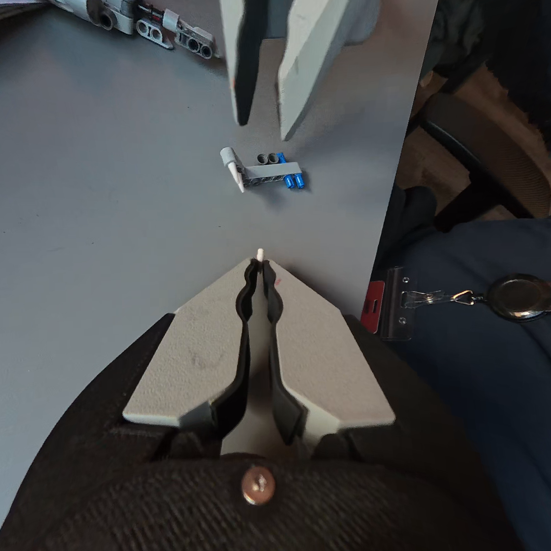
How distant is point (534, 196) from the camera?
1.329 feet

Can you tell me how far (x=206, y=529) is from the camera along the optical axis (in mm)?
42

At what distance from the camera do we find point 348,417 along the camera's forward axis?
64 mm

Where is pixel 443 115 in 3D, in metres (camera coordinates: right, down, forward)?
(0.212, -0.200, 0.382)

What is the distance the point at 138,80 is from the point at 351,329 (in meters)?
0.189

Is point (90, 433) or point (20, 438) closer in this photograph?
point (90, 433)

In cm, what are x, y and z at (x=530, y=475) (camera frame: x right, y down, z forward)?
(14.7, 11.7, 16.7)

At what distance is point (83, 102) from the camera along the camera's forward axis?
152mm

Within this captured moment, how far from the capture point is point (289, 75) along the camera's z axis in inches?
4.96

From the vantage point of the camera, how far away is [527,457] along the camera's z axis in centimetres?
16.9

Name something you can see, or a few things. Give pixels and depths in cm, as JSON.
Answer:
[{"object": "larger grey lego build", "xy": [107, 6], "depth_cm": 16.5}, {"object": "grey table", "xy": [70, 170], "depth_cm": 13.8}, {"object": "small grey beam assembly", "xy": [269, 170], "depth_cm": 18.0}, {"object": "badge reel", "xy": [518, 296], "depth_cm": 19.8}]

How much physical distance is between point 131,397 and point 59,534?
0.090 feet

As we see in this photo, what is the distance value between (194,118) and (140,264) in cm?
10.3

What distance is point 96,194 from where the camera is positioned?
14.0cm

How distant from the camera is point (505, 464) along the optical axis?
0.174 meters

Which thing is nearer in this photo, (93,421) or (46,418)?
(93,421)

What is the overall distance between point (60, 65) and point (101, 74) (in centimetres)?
2.0

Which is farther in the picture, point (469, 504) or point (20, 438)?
point (20, 438)
